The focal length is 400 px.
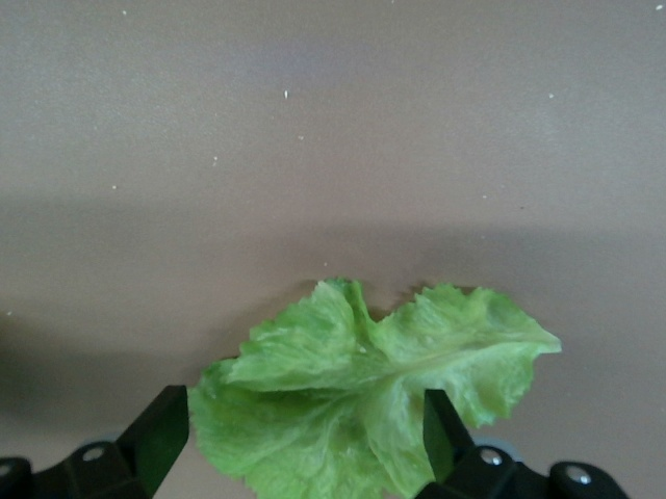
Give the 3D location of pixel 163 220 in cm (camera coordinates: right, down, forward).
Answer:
(-7.4, -1.3, 17.2)

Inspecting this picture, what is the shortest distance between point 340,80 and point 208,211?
0.078 meters

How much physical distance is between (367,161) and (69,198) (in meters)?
0.127

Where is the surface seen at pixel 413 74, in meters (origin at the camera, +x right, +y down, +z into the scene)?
(0.032, -0.074, 0.167)

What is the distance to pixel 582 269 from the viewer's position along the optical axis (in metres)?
0.188

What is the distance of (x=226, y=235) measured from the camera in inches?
6.90

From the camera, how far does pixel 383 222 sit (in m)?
0.178

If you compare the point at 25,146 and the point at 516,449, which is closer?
the point at 25,146

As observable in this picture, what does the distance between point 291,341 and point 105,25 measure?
5.78 inches

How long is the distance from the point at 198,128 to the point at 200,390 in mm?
115

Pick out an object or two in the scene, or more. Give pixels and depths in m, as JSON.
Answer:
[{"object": "lettuce leaf", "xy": [364, 411], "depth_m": 0.185}]

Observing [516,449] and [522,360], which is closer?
[522,360]

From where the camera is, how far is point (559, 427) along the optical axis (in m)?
0.203

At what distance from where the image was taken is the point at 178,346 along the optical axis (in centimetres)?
18.3

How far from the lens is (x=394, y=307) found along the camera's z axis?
7.33 inches

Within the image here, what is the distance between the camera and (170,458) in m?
0.134

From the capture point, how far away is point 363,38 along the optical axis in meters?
0.164
